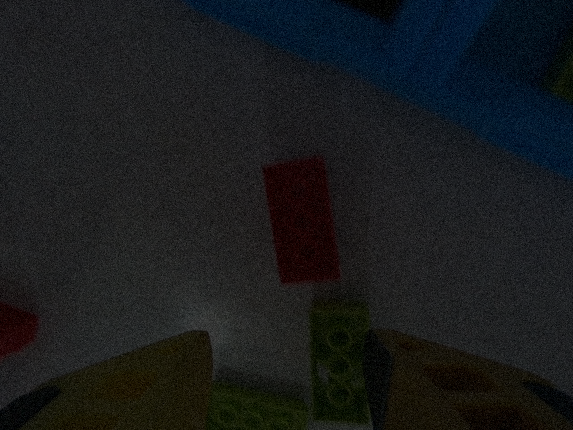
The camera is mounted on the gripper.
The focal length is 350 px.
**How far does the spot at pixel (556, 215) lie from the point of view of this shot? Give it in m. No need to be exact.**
about 0.18m

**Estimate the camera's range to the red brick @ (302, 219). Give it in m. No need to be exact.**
about 0.18m

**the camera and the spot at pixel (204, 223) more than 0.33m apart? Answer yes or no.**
no

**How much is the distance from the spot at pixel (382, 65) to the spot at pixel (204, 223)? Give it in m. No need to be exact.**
about 0.13m

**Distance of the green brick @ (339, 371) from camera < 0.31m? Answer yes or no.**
yes

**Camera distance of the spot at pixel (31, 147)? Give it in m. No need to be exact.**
about 0.23m

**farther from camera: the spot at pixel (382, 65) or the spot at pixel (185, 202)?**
the spot at pixel (185, 202)

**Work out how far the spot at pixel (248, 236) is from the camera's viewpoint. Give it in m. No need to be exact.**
about 0.21m

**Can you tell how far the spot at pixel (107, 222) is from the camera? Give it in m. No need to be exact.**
about 0.22m

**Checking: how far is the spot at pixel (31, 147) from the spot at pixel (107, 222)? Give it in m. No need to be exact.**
about 0.07m

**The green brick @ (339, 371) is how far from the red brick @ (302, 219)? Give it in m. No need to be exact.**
about 0.08m

